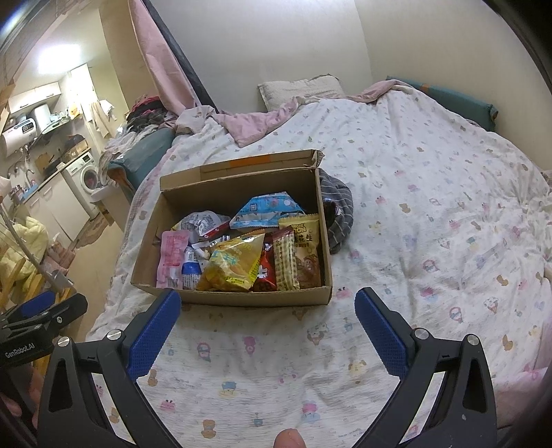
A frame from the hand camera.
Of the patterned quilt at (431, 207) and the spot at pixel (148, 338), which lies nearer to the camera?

spot at pixel (148, 338)

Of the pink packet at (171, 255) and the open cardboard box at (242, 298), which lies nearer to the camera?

open cardboard box

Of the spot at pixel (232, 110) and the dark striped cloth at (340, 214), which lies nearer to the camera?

dark striped cloth at (340, 214)

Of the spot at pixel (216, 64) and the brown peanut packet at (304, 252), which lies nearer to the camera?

brown peanut packet at (304, 252)

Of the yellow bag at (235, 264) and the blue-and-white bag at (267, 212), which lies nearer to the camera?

yellow bag

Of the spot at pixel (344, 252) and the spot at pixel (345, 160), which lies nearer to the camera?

spot at pixel (344, 252)

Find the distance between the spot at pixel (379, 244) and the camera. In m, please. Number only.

0.320

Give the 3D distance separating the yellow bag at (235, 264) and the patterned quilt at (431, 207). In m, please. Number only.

0.378

